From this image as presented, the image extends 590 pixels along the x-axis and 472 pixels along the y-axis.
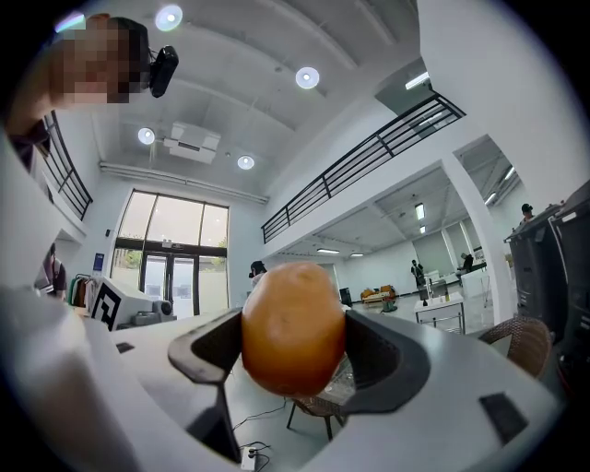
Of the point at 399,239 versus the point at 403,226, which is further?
the point at 399,239

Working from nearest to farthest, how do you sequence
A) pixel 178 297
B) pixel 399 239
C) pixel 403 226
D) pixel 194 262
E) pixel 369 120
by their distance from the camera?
pixel 369 120
pixel 178 297
pixel 194 262
pixel 403 226
pixel 399 239

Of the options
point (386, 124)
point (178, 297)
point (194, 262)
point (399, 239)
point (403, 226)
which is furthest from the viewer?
point (399, 239)

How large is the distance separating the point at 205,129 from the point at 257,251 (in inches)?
154.01

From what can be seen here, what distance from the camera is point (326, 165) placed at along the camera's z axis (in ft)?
10.319

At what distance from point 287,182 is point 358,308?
230.72 inches

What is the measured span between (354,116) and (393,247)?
5744 millimetres

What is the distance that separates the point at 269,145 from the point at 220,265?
413.6 centimetres

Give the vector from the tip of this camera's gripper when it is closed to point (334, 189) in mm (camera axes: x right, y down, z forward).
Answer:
(836, -1141, 2719)

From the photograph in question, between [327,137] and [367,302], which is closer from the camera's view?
[327,137]

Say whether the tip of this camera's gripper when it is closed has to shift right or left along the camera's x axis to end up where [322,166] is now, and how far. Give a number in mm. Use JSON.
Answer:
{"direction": "right", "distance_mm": 684}

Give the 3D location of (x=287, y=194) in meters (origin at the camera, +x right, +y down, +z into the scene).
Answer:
(-0.265, -1.445, 4.227)

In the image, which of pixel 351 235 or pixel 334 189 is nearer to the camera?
pixel 334 189

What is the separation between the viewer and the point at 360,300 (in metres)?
6.628

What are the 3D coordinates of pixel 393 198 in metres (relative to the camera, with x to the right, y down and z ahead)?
(2.073, -0.879, 2.531)

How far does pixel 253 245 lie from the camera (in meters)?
4.554

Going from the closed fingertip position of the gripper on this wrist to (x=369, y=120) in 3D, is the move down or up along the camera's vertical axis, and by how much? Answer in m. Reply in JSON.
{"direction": "up", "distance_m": 2.733}

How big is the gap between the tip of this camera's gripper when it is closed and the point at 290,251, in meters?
4.703

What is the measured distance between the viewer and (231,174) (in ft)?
15.157

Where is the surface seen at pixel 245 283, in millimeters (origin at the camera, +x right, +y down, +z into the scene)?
(-1519, 1326, 3990)

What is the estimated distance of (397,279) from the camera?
5520 millimetres

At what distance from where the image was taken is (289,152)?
13.325 ft

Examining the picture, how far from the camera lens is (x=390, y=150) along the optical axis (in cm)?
193.1

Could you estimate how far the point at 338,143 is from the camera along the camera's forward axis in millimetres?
2905

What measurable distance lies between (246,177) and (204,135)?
240.1cm

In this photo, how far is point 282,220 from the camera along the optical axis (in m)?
4.048

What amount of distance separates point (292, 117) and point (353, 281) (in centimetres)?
778.1
